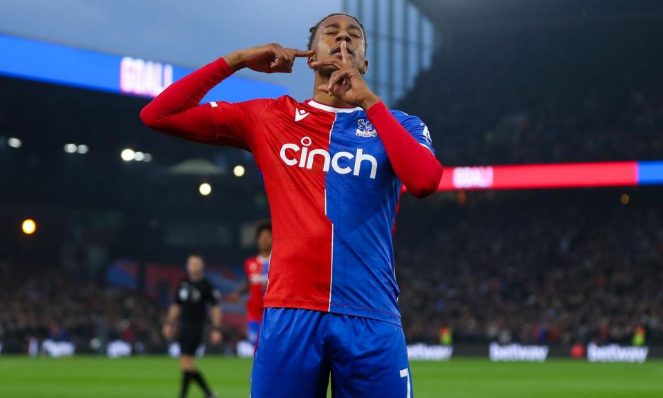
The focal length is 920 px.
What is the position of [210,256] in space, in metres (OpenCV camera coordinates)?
(-5.31, 2.51, 40.59)

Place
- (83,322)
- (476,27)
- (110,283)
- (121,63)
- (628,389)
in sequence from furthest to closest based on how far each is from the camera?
(476,27) → (110,283) → (83,322) → (121,63) → (628,389)

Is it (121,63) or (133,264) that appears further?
(133,264)

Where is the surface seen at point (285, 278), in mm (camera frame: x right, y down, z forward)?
(-159, 276, 3188)

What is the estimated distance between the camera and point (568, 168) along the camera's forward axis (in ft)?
100

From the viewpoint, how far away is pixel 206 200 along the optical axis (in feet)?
130

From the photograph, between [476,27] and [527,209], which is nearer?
[527,209]

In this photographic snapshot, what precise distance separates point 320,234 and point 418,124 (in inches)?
22.8

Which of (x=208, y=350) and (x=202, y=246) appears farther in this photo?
(x=202, y=246)

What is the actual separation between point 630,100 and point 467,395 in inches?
1014

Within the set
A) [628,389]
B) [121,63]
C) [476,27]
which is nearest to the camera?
[628,389]

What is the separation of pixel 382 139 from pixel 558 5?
131ft

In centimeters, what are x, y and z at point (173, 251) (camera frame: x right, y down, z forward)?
(-687, 227, 4012)

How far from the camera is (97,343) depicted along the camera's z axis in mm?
29719

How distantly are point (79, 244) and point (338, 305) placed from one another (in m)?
36.4

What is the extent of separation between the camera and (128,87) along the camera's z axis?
26.2 m

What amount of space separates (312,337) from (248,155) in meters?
34.3

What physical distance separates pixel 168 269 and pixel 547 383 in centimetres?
2569

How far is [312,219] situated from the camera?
3.19 meters

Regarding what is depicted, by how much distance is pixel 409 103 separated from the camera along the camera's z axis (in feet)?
157

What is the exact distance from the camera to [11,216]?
36906mm

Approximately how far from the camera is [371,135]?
328 centimetres

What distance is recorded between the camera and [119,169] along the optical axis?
118ft
